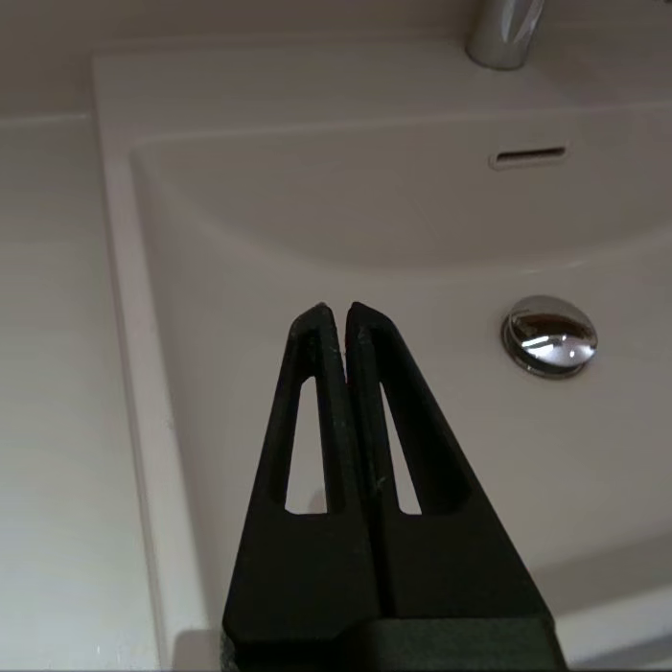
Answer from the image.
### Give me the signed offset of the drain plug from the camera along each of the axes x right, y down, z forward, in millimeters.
(199, -14, 455)

